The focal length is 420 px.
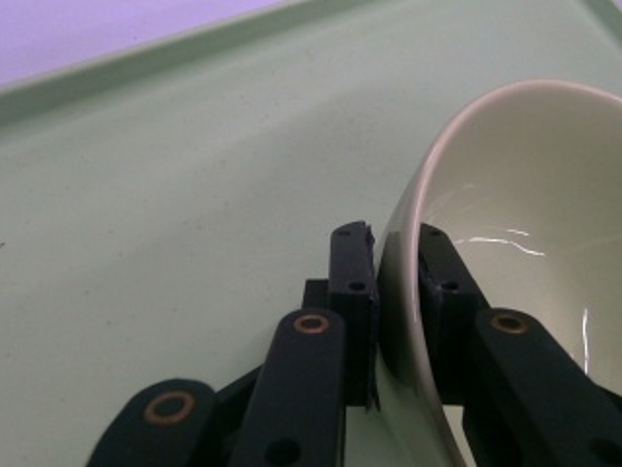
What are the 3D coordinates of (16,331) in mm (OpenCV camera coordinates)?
(-74, 25, 112)

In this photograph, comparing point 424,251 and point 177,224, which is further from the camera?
point 177,224

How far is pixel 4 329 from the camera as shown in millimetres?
112

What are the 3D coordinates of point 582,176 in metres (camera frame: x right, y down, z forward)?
(0.076, -0.016, 0.112)

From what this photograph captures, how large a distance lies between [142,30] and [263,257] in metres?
0.096

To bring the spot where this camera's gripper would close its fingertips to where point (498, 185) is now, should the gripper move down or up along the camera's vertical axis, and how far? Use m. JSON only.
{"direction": "up", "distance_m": 0.022}

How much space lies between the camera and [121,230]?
0.128m

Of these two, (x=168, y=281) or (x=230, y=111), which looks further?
(x=230, y=111)

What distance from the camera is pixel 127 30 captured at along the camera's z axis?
6.11 inches

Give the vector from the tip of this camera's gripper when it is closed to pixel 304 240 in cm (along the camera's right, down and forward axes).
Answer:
(-2.0, -0.5, 2.9)

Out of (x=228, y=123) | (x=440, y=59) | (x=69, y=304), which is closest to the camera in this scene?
(x=69, y=304)

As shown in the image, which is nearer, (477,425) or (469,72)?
(477,425)

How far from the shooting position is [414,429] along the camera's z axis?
72 mm

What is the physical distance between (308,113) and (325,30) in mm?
45

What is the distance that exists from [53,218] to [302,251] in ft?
0.237

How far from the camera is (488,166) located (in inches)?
4.55

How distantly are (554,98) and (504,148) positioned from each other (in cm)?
1.9

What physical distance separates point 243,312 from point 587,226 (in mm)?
107

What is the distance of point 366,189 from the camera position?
156mm

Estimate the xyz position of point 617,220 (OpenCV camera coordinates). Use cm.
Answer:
(8.9, -0.4, 11.5)

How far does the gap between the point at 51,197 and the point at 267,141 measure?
0.068 m

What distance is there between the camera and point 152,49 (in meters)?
0.142

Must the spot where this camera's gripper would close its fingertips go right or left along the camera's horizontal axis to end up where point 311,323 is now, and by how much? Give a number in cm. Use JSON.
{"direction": "left", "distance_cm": 1.8}

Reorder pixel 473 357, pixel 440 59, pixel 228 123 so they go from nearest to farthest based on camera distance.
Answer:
pixel 473 357 < pixel 228 123 < pixel 440 59

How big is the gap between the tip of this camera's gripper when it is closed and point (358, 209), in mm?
43

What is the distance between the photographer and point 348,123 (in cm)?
16.5

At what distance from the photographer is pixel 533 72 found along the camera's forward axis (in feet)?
0.690
